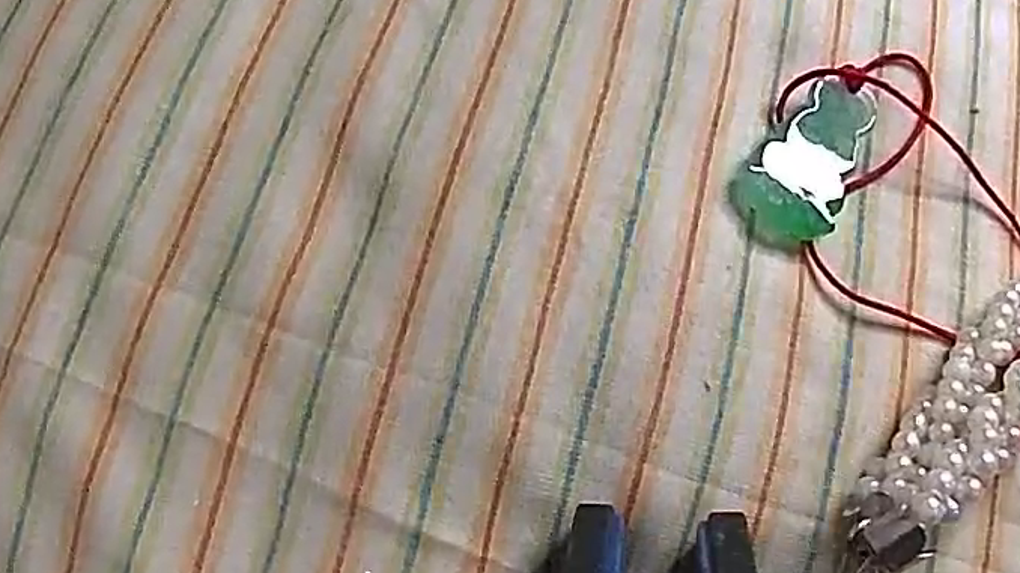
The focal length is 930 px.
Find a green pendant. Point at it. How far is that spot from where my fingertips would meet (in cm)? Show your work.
Where the fingertips would meet: pixel (648, 543), depth ≈ 13.1 cm
Green pendant: pixel (795, 184), depth ≈ 14.4 cm
Forward = object depth − fingertip depth = 14.4 − 13.1 = 1.3 cm
Right of the fingertips ≈ 2.3 cm
Down from the fingertips ≈ -5.3 cm
Distance = √(forward² + right² + down²) = √(1.3² + 2.3² + (-5.3)²) = 5.9 cm
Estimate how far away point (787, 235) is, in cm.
14.1
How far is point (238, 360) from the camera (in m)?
0.12
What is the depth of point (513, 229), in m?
0.13
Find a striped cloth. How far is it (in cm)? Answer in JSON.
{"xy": [92, 197], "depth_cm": 11.9}
